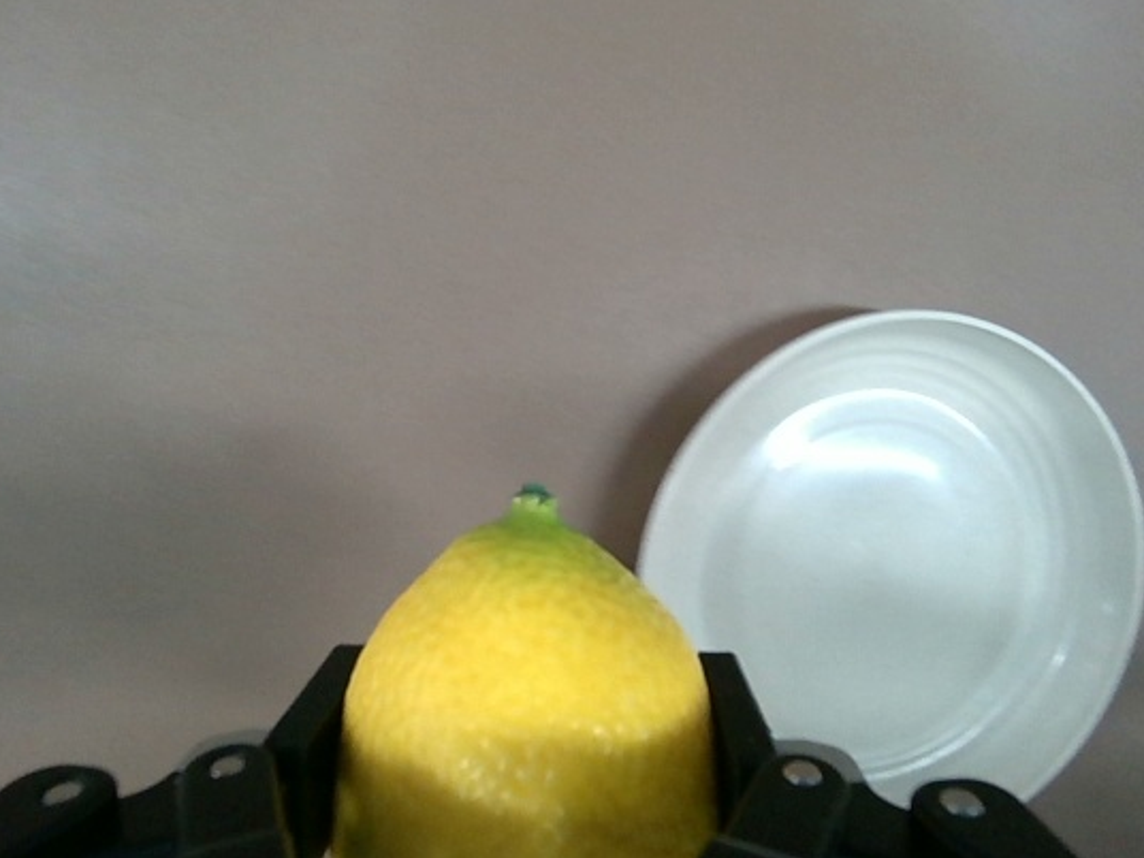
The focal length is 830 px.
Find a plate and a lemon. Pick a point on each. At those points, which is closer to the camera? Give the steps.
Plate: pixel (901, 517), depth ~ 30.3 cm
Lemon: pixel (526, 760), depth ~ 10.7 cm
Comparison: 10.7 < 30.3
Closer to the camera: lemon
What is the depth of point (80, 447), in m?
0.254
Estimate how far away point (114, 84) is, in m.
0.249
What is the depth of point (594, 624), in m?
0.121
